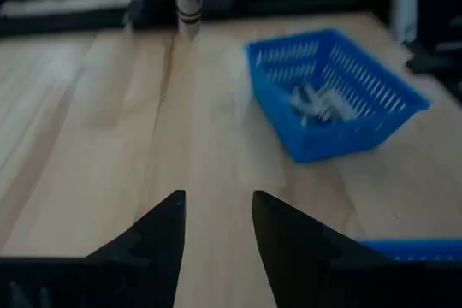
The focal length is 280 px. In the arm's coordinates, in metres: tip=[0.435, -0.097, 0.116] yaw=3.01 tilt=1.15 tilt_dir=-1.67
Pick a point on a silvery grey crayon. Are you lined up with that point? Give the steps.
Silvery grey crayon: pixel (192, 18)
Where the gripper would land if it went straight down: (223, 304)
Error right in the picture ≈ -0.021 m
Error up in the picture ≈ 0.424 m
Picture right, in the arm's axes = (cos(yaw), sin(yaw)) = (cos(3.01), sin(3.01)) = (-0.991, 0.131)
Picture up, in the arm's axes = (-sin(yaw), cos(yaw)) = (-0.131, -0.991)
Move = error right × picture right + error up × picture up = -0.021 × (-0.991, 0.131) + 0.424 × (-0.131, -0.991) = (-0.035, -0.423) m
Goal = tip + move = (0.435, -0.097) + (-0.035, -0.423) = (0.400, -0.520) m
Distance to move = √((-0.035)² + (-0.423)²) = 0.424 m
Lined up (within 0.02 m)? 0.424 ≥ 0.02, so no
